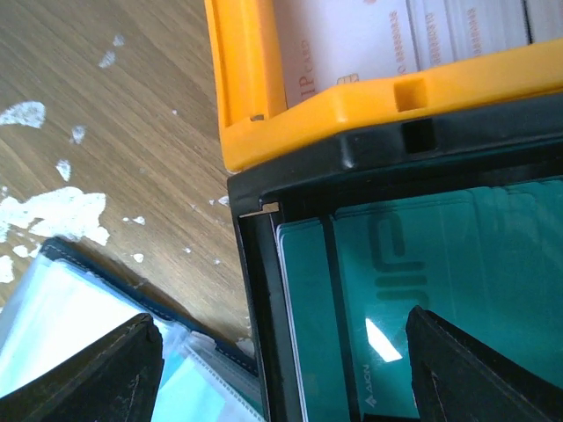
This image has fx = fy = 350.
**Question:** what's the side-to-side gap from the fingers to the teal credit card at pixel 473,255
Give it in millimetres.
**Answer:** right by 72 mm

